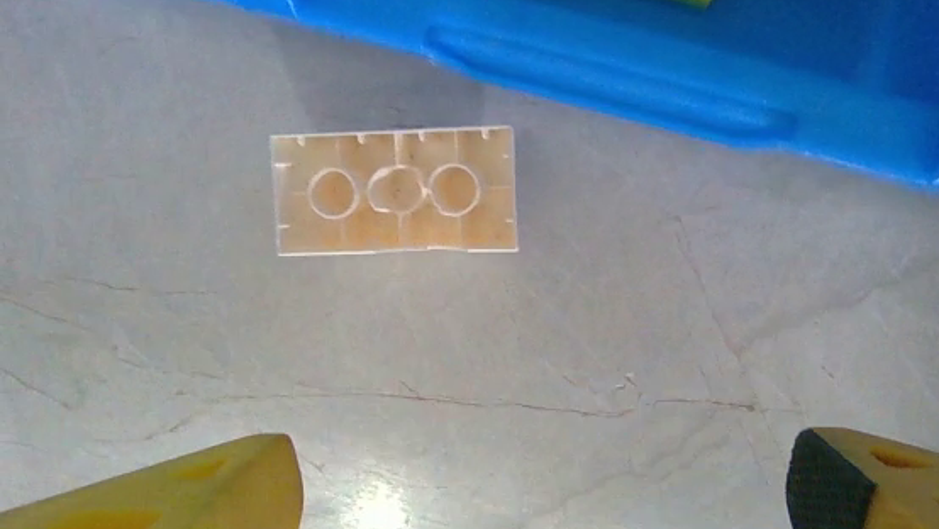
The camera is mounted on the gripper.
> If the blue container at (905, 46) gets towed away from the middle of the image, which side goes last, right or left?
left
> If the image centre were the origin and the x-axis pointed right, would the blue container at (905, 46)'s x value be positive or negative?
positive
